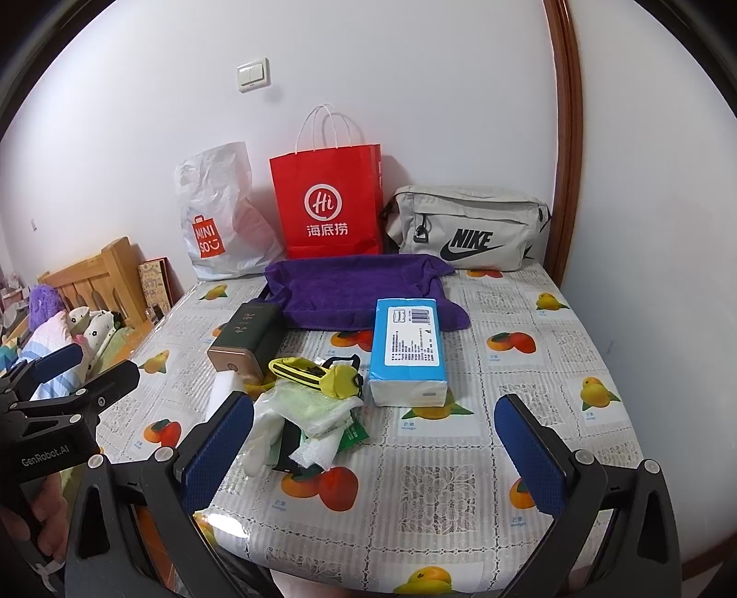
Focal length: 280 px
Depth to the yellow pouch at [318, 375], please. 30.5 cm
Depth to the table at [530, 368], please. 36.7 cm
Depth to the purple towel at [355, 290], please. 56.2 cm
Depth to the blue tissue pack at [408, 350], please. 34.0 cm
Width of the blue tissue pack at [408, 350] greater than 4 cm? yes
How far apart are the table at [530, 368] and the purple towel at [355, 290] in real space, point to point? 35.4 cm
